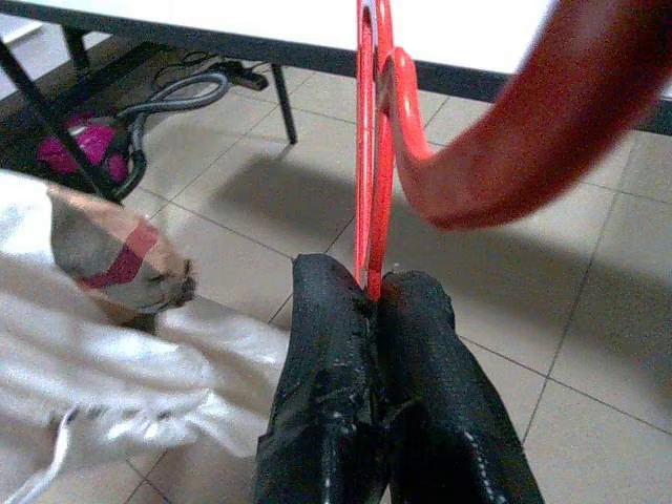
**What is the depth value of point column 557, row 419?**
73.2 centimetres

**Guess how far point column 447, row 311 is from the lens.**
7.7 centimetres

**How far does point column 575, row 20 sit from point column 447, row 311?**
5.0 centimetres

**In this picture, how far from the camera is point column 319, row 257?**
9.0 centimetres

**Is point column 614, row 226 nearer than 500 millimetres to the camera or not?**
No

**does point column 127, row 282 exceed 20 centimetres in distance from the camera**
Yes

